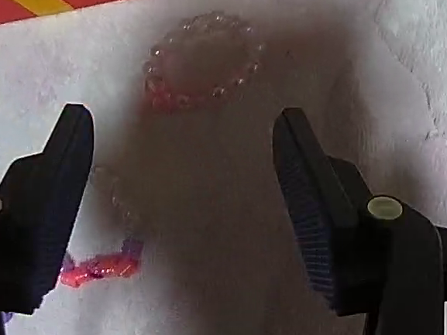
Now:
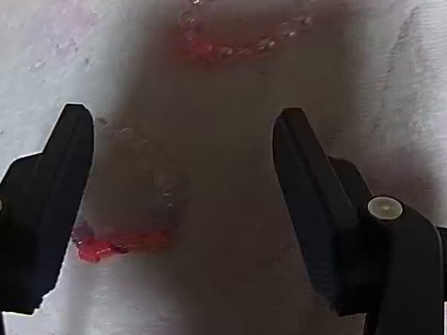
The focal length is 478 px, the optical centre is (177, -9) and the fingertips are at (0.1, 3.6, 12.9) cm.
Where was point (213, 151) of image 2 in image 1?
[174, 189]
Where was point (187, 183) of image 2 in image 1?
[153, 219]
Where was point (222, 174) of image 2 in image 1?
[183, 209]
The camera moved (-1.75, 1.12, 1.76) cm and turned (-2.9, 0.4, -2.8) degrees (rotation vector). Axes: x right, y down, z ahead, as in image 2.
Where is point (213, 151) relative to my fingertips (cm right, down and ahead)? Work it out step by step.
Same point in image 1: (174, 189)
Lens distortion: large, but it mostly cancels out here
Without the rotation = (174, 189) rotated by (2.9, -0.4, 2.8) degrees = (162, 161)
Parallax in x = 162 − 213 = -51 px
Pixels from centre = 162 − 177 = -15 px
Depth = (focal length × move right − pixels from centre × move ahead) ÷ parallax = (478 × (-1.75) − (-15) × 1.76) ÷ (-51) = (-836.5 − (-26.4)) ÷ (-51) = -810.1 ÷ (-51) = 15.9 cm
Right of the camera ≈ 1.3 cm
Down from the camera ≈ 5.6 cm
From the fingertips = (right, down, depth) − fingertips = (1.3, 5.6, 15.9) − (0.1, 3.6, 12.9) = (1.2, 2.0, 3.0) cm
Between the fingers? no
